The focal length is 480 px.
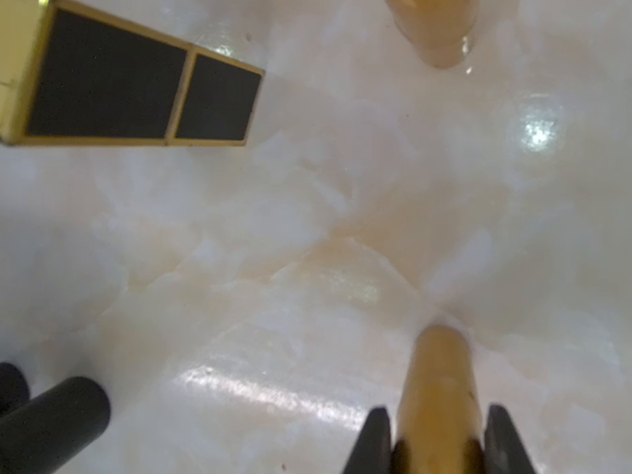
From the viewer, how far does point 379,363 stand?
148 mm

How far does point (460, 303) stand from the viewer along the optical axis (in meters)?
0.14

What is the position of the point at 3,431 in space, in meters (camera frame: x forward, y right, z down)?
(0.151, -0.075, 0.044)

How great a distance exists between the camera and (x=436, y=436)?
0.09m

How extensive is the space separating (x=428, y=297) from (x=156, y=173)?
9.0cm

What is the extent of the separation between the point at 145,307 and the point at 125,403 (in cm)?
2.9

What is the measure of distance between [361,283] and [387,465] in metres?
0.06

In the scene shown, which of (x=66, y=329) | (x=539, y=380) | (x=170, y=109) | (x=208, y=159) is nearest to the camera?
(x=170, y=109)

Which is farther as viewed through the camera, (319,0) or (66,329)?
(66,329)

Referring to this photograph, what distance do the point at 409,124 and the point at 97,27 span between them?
78 mm

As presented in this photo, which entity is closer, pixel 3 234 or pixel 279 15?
pixel 279 15

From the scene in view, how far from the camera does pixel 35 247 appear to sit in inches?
6.95

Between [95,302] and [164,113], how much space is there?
0.08 metres

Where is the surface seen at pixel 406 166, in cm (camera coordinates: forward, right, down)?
(13.6, 2.7, -1.9)

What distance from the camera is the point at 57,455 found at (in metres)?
0.16

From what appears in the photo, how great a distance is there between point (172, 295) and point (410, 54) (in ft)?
0.33

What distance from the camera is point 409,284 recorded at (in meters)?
0.14

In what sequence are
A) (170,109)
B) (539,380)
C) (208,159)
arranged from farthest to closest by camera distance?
(208,159) > (539,380) > (170,109)

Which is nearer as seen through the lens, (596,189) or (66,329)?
(596,189)

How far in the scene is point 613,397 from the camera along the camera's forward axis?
12.7 centimetres

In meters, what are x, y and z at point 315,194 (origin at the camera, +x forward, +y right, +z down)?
(0.146, 0.001, -0.012)

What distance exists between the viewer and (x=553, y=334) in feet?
0.43

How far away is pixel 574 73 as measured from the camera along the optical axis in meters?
0.12
